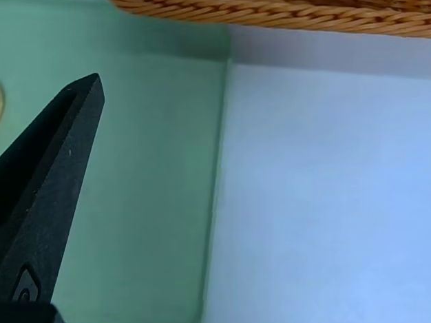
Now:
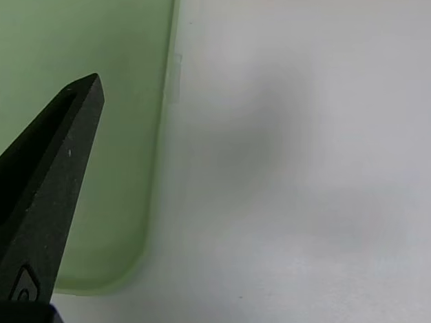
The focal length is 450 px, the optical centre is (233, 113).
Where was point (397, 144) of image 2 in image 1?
[395, 250]
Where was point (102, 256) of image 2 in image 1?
out of view
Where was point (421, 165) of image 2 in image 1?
[412, 269]
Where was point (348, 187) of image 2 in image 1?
[353, 284]
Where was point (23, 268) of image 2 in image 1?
on the gripper
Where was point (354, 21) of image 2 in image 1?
[366, 144]
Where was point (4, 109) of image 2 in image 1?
[92, 212]
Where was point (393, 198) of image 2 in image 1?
[389, 294]
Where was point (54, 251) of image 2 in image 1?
on the gripper
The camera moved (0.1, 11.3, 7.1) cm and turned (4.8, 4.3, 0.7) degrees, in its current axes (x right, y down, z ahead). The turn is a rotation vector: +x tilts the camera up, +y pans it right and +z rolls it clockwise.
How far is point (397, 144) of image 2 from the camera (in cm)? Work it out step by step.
Match in image 1: (395, 250)
Lens distortion: small
With the camera's turn undone = (395, 250) rotated by (-4.8, -4.3, -0.7) degrees = (364, 287)
Shift in y = 287 − 144 = 143 px
Pixels from centre = 287 − 113 = 174 px
Depth = (focal length × move down − pixels from centre × move ahead) / shift = (450 × 11.3 − 174 × 7.1) / 143 = (5085 − 1235.4) / 143 = 3849.6 / 143 = 26.9 cm
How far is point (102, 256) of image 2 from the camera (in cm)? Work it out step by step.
Match in image 1: out of view, so can't triangulate
Depth ≈ 24.9 cm
